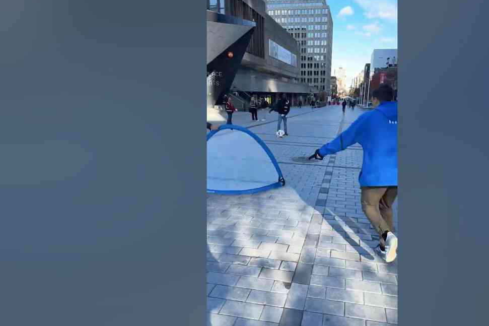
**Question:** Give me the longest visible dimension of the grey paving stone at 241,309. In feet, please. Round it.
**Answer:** I'd guess 1ft.

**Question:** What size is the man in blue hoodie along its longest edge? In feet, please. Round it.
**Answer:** Roughly 5ft.

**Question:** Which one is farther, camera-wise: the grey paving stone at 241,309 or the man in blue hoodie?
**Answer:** It's the man in blue hoodie.

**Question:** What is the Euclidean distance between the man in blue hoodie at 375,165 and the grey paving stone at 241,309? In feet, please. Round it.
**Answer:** About 6ft apart.

